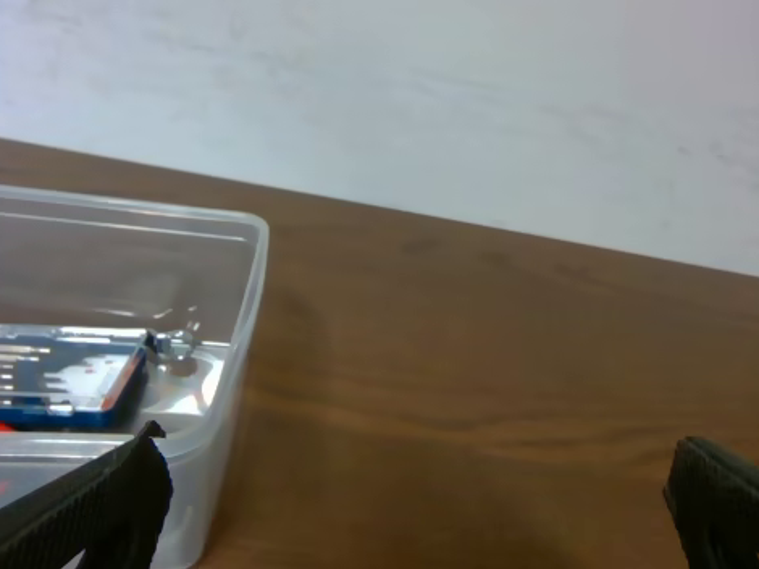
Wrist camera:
Question: Compute the depth of the container located at [21, 257] in camera coordinates. [inches]
Answer: 12.8 inches.

Question: How far must I translate sideways so my jaws align with the container located at [21, 257]? [inches]
Answer: Left 9.7 inches.

